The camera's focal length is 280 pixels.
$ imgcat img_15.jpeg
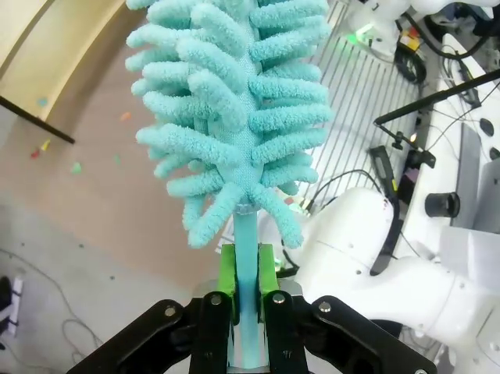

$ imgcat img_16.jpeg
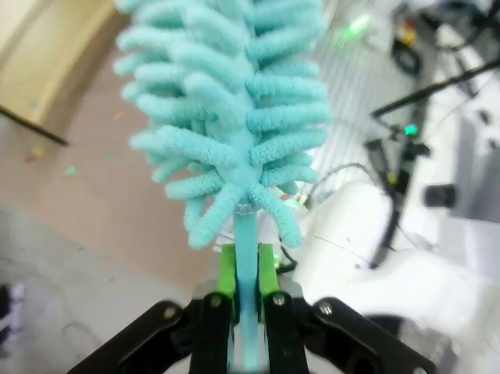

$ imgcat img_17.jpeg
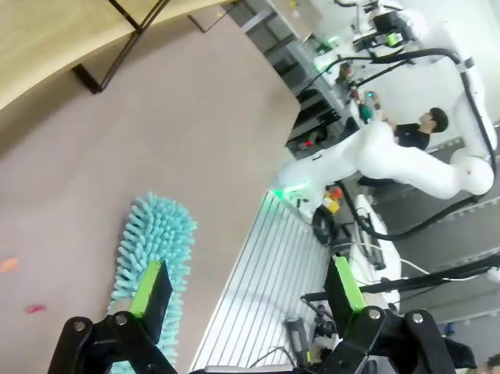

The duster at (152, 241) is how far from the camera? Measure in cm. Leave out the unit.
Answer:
38.8
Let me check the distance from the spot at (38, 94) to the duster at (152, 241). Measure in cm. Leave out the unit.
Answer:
29.6
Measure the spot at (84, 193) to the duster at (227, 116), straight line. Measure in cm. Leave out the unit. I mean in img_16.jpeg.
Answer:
58.3
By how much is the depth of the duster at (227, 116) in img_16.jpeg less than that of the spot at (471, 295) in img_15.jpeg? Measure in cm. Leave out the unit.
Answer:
25.5
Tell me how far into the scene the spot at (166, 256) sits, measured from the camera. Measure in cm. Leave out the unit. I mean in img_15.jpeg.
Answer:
59.7
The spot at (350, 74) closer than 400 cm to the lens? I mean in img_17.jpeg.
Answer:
yep
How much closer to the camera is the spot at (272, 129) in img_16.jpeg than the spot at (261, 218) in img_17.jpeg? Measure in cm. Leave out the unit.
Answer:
74.9
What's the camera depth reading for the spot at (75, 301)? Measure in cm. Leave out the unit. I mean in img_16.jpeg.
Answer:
134.3
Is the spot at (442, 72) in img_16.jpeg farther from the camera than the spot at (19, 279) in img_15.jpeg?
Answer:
nope
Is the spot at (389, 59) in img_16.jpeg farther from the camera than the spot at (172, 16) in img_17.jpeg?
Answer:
yep
